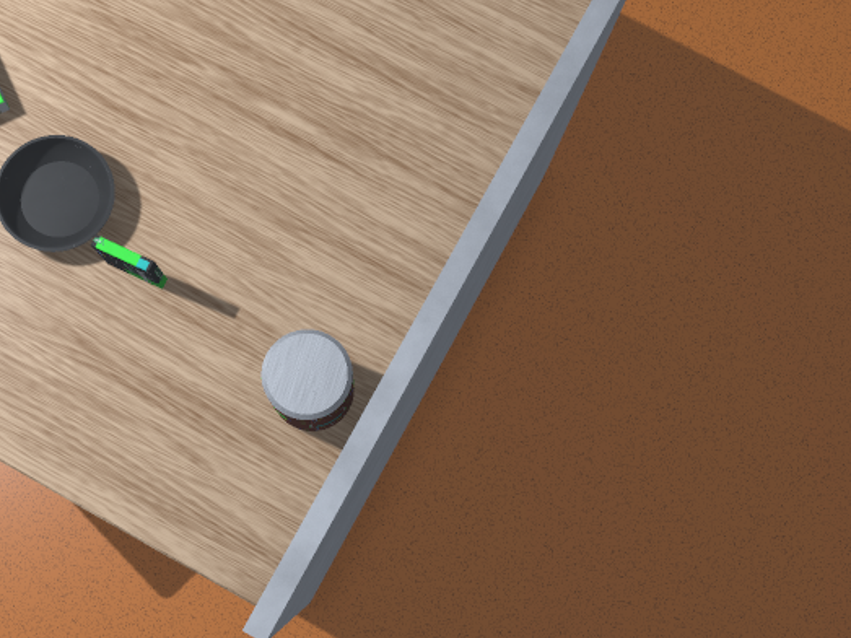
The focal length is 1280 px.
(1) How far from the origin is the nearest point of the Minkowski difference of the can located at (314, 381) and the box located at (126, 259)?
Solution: 12.7 centimeters
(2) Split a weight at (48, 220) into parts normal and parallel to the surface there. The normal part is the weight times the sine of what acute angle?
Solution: 90°
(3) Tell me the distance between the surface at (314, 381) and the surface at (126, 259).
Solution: 19.9 centimeters
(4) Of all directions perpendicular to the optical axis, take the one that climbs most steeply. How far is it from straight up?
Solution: 80°
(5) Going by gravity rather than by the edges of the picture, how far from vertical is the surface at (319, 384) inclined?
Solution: 90°
